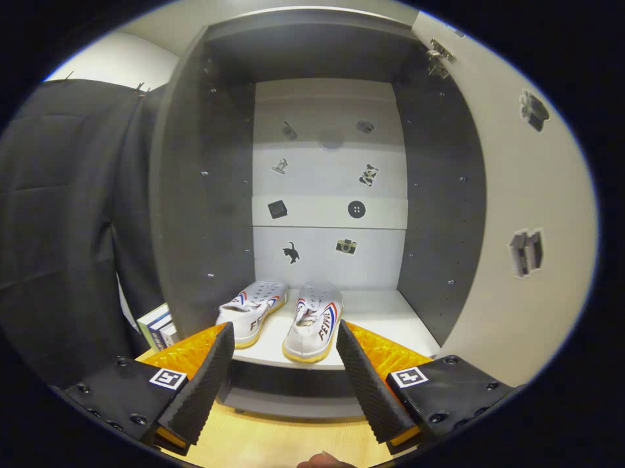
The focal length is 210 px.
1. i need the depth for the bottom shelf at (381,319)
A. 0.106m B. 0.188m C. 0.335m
C
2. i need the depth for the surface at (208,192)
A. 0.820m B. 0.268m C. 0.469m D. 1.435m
B
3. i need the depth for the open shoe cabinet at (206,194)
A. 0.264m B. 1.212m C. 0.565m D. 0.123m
A
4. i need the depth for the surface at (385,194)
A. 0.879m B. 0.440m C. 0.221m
B
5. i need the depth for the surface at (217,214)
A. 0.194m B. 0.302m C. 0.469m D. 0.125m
B
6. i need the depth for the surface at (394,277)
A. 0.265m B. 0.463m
B
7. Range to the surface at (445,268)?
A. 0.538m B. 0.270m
B
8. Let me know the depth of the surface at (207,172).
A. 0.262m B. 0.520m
A
